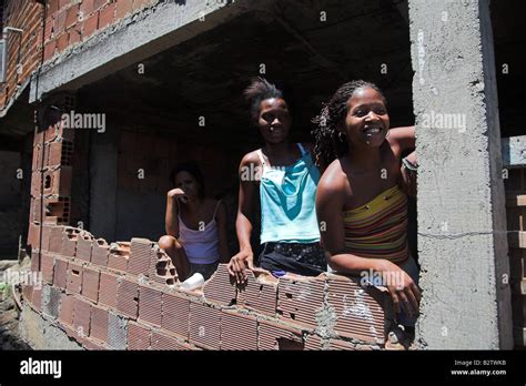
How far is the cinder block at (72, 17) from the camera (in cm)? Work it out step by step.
Edge pixels: (72, 5), (70, 27)
Physical size ≈ 24.0 cm
Size in pixels = √((72 - 70)² + (27 - 5)²) = 22 px
Focal length ≈ 450 px
Depth = focal length · physical size / size in pixels = 450 · 24.0 / 22 = 490.9 cm
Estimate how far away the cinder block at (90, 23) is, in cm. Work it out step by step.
Edge pixels: (98, 17), (82, 33)
Physical size ≈ 22.9 cm
Size in pixels = √((98 - 82)² + (33 - 17)²) = 23 px
Depth = focal length · physical size / size in pixels = 450 · 22.9 / 23 = 448.0 cm
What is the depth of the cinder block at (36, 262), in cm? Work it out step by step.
Edge pixels: (36, 250), (35, 271)
Physical size ≈ 24.6 cm
Size in pixels = √((36 - 35)² + (271 - 250)²) = 21 px
Depth = focal length · physical size / size in pixels = 450 · 24.6 / 21 = 527.1 cm
